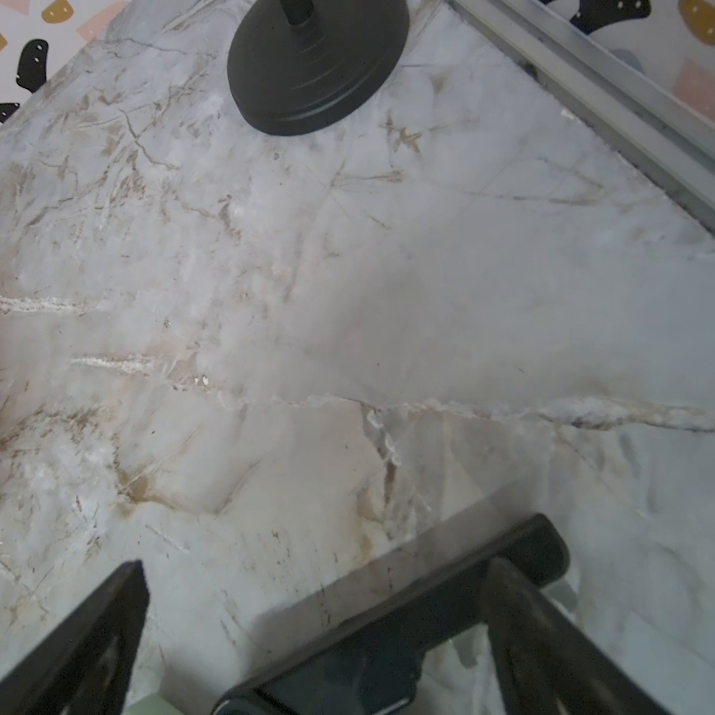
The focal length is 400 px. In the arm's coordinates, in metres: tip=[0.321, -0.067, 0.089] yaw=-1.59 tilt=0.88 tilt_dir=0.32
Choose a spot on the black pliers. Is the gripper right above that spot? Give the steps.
Black pliers: at (402, 608)
Going straight down, the gripper lands at: (387, 554)
Offset right in the picture ≈ 0.009 m
Offset up in the picture ≈ -0.014 m
Picture right, in the arm's axes = (cos(yaw), sin(yaw)) = (cos(-1.59), sin(-1.59)) = (-0.019, -1.000)
Picture up, in the arm's axes = (-sin(yaw), cos(yaw)) = (1.000, -0.019)
Move = offset right × picture right + offset up × picture up = 0.009 × (-0.019, -1.000) + (-0.014) × (1.000, -0.019) = (-0.014, -0.009) m
Target = tip + move = (0.321, -0.067) + (-0.014, -0.009) = (0.307, -0.076) m
Distance to move = √((-0.014)² + (-0.009)²) = 0.017 m
Lined up (within 0.02 m)? 0.017 < 0.02, so yes
